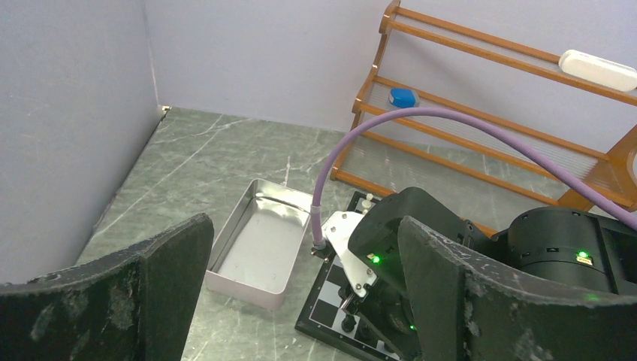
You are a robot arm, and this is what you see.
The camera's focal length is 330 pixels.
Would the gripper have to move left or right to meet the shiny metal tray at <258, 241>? left
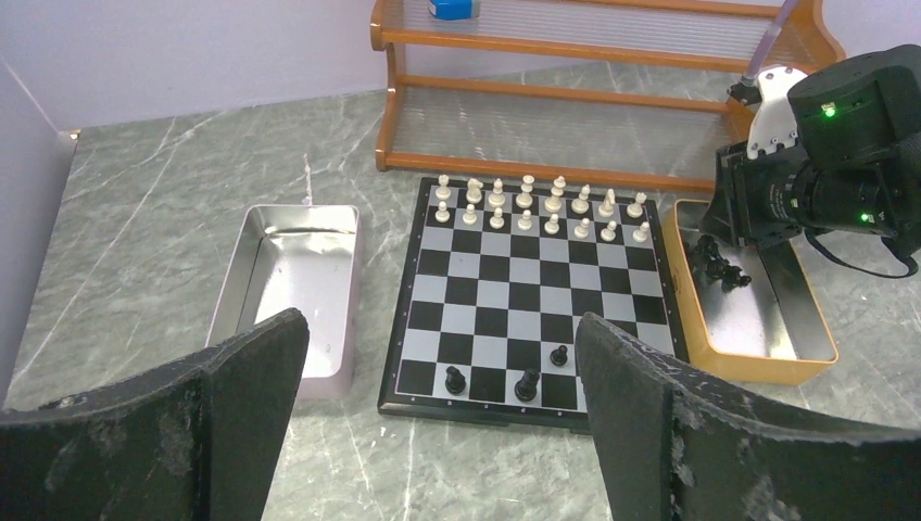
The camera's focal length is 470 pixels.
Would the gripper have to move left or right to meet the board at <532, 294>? right
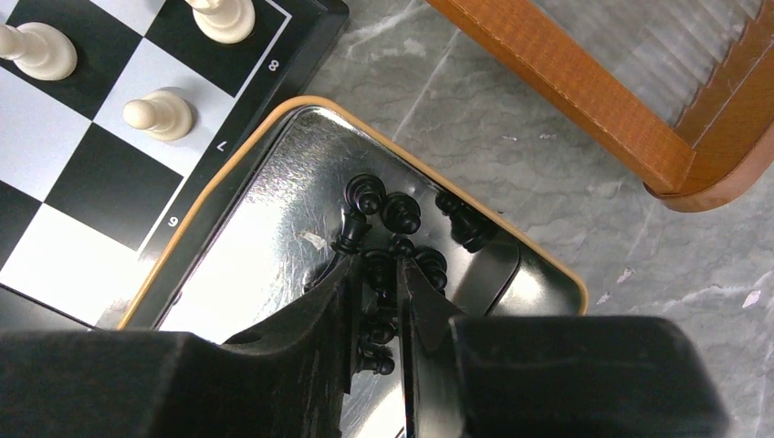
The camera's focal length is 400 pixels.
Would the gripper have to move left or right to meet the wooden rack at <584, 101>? right
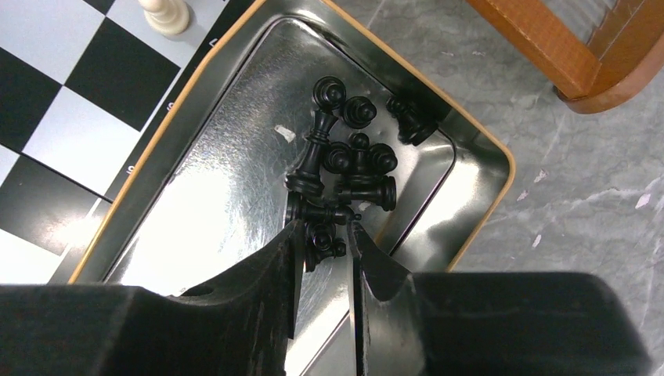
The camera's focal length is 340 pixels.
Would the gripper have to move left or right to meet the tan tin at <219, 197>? left
